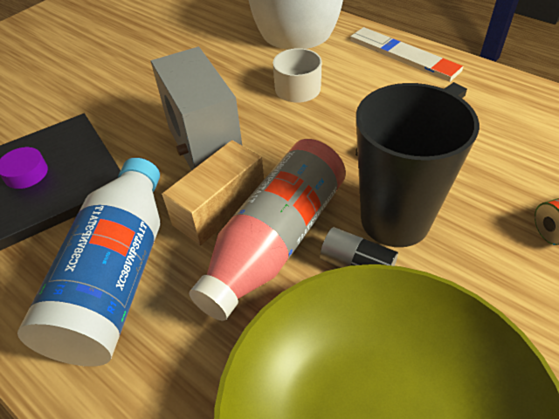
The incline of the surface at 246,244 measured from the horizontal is 26°.
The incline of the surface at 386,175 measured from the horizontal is 84°.
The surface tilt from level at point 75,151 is 0°.
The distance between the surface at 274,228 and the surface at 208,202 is 6.0 cm.
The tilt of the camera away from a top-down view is 41°.
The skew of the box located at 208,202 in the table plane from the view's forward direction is 43°.
